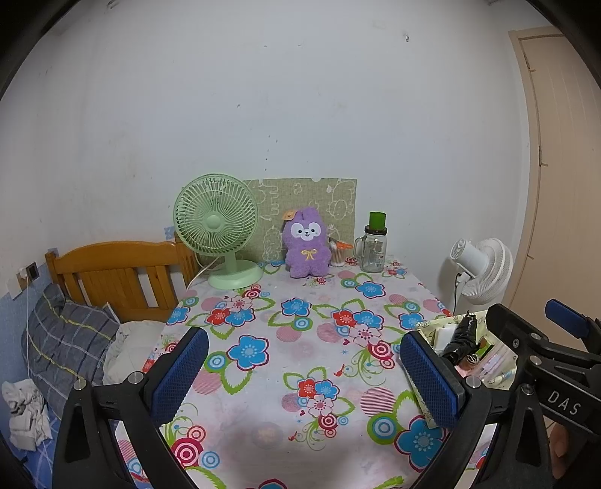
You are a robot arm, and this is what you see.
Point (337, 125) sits 26 in from the camera.
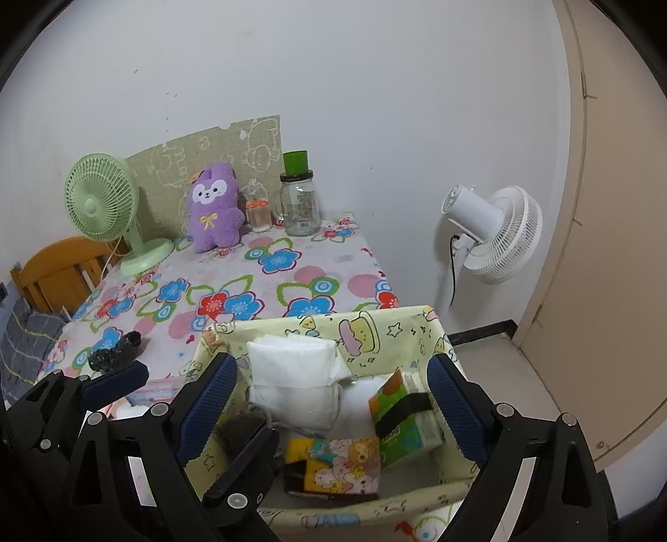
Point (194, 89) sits 17 in from the camera.
